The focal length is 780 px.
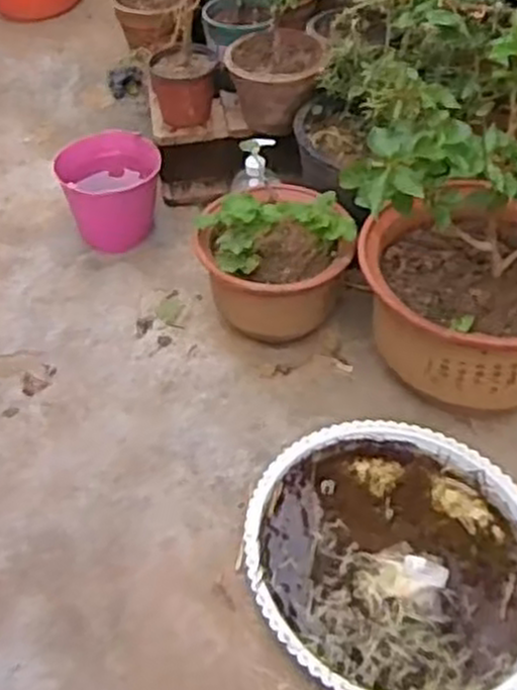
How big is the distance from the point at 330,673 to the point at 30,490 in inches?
16.53

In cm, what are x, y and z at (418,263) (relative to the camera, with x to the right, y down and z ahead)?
(20.4, -11.5, 108.2)

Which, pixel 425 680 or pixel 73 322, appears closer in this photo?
pixel 425 680

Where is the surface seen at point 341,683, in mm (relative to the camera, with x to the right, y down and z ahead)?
(72, 327, 897)

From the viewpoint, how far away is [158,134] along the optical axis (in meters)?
1.320

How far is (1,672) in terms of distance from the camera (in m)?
0.917

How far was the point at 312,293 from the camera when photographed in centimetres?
110.6

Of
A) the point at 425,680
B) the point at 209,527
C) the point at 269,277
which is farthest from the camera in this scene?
the point at 269,277

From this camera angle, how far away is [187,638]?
944mm

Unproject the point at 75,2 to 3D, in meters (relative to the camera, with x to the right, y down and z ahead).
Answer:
(-0.514, -0.973, 2.044)

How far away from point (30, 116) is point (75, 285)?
605 mm

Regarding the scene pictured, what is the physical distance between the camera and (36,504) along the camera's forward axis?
40.90 inches

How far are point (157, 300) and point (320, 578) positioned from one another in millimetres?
498

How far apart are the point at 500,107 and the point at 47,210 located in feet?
2.604

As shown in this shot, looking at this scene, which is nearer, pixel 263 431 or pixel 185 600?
pixel 185 600

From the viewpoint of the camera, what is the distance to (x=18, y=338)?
1211mm

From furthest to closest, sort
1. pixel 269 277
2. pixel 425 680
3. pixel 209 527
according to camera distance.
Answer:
pixel 269 277 > pixel 209 527 > pixel 425 680

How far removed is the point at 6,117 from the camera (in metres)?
1.674

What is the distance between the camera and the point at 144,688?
2.994ft

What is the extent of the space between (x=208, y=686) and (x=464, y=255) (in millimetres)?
609

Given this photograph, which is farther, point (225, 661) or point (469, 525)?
point (469, 525)

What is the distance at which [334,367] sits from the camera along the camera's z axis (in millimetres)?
1190

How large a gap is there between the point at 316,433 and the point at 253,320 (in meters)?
0.167
